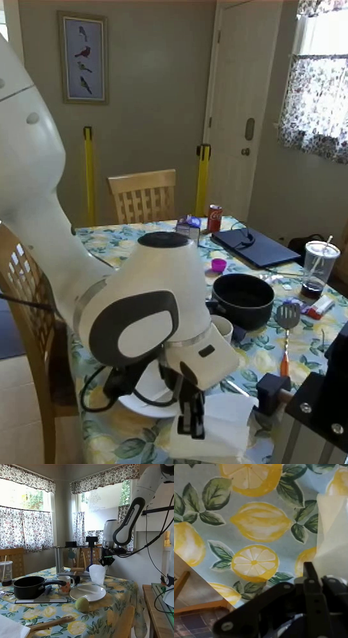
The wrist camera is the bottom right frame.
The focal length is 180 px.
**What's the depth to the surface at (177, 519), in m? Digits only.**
0.274

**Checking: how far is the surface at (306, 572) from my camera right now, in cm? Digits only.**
14.7

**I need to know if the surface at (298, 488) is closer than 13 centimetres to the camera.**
no

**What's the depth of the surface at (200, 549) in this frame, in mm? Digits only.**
299

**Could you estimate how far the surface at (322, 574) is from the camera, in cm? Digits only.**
14.2

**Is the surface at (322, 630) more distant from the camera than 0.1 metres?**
no

